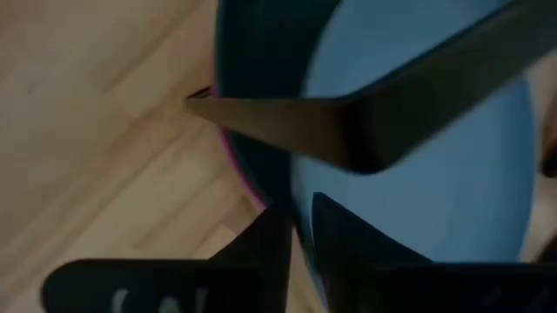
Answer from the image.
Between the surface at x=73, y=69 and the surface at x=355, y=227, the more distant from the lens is the surface at x=73, y=69.
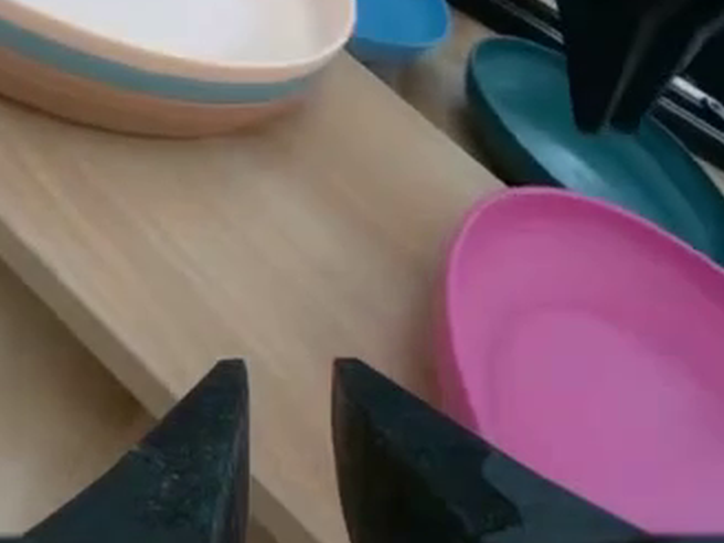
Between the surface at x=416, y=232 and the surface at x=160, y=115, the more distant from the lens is the surface at x=416, y=232.
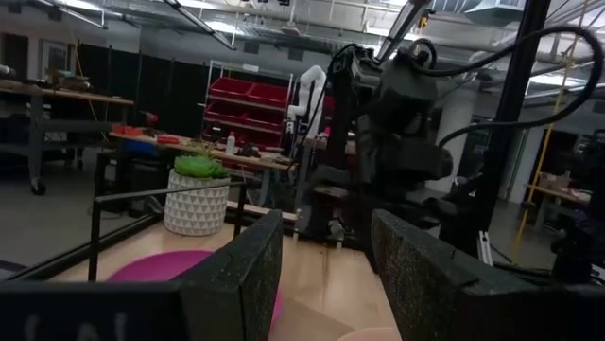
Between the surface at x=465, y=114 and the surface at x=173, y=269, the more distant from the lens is the surface at x=465, y=114.
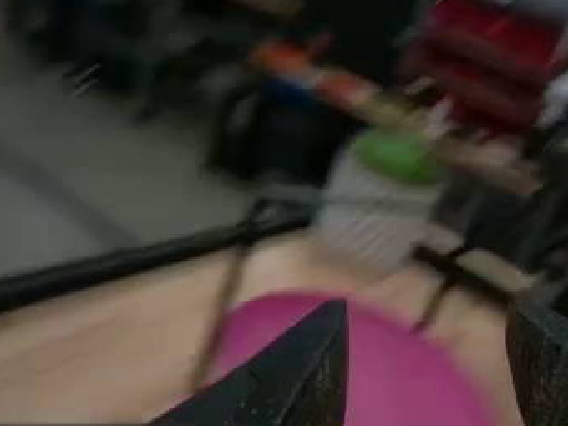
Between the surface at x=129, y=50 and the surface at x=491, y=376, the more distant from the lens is the surface at x=129, y=50.
